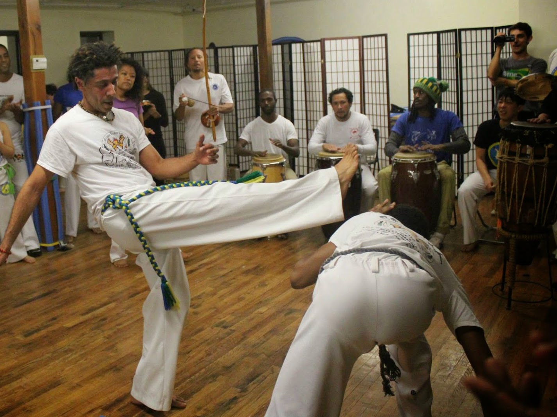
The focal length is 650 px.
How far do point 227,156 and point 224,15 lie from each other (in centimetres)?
254

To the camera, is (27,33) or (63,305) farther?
(27,33)

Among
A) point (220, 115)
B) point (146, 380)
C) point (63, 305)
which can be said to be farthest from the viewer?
point (220, 115)

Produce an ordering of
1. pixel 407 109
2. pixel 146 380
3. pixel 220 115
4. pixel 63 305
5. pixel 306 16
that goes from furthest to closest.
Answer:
pixel 306 16, pixel 407 109, pixel 220 115, pixel 63 305, pixel 146 380

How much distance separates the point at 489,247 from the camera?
5.33 metres

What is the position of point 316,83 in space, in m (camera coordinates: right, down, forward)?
(0.46, -1.53, 7.87)

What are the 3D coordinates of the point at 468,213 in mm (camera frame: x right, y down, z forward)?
(1517, 41, 5164)

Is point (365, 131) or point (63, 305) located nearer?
point (63, 305)

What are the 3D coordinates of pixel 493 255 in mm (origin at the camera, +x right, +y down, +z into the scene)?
(1696, 371, 5110)

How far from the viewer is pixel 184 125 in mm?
6394

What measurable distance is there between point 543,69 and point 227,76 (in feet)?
14.5

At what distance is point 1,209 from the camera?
5.26m

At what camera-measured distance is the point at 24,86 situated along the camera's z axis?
17.8 feet

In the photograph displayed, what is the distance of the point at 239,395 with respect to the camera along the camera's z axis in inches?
124

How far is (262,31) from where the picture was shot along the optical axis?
6530 mm

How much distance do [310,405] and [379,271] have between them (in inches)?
19.6

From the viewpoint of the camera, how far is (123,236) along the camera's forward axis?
8.90 feet

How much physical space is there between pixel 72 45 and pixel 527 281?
7699 mm

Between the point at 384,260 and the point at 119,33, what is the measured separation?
9.09 metres

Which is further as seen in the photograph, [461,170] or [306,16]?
[306,16]

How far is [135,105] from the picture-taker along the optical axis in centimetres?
535

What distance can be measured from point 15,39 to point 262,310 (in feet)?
23.0

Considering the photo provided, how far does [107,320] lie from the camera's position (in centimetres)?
409
